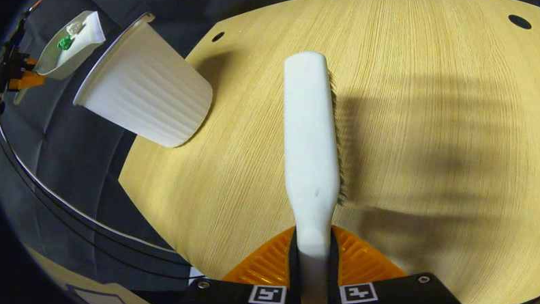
Depth reading at the small white broom near (311, 134)?
Options: 5.2 cm | 11.1 cm
11.1 cm

Distance from the spot at (478, 76) to the light wooden desktop near (468, 154)?
Options: 2.5 cm | 10.0 cm | 5.0 cm
10.0 cm

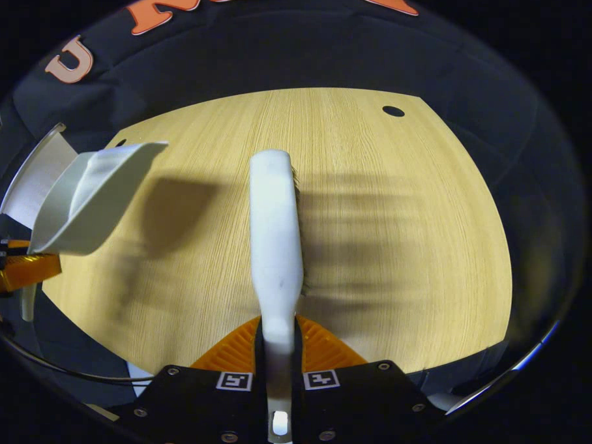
Depth reading at the small broom near (276, 234)?
Options: 7.0 cm | 4.2 cm | 2.5 cm | 11.6 cm
11.6 cm

Distance from the spot at (261, 68) to the small broom near (276, 234)?
Options: 77.5 cm | 44.6 cm
44.6 cm

